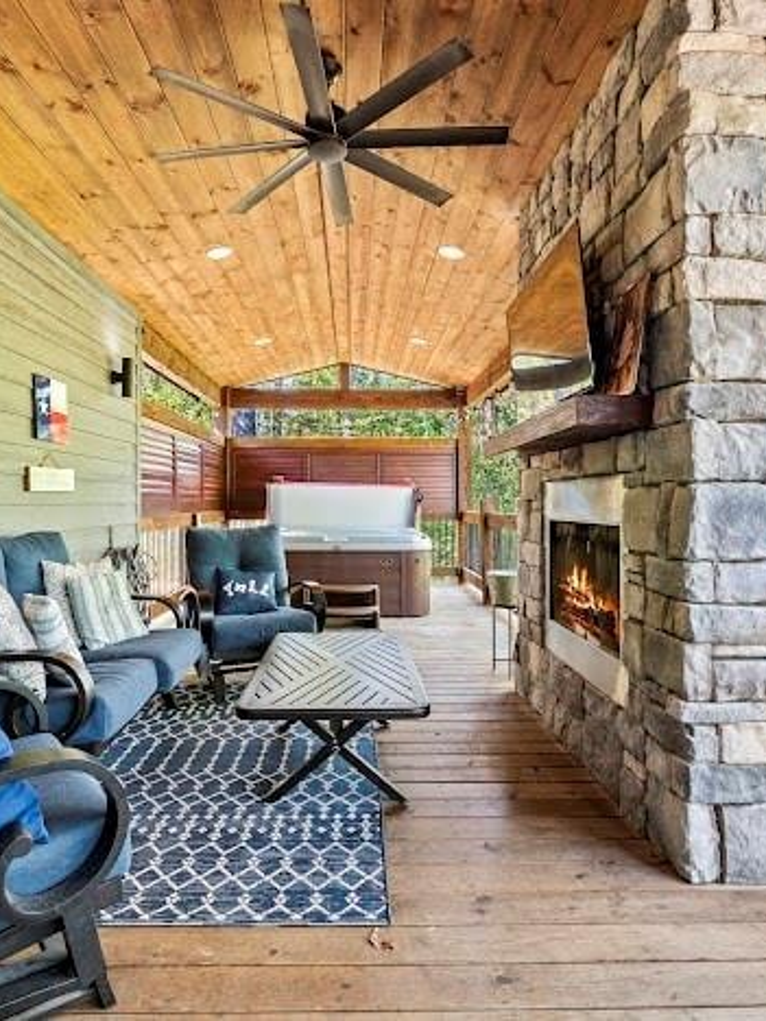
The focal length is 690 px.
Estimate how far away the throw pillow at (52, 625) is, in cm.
274.0
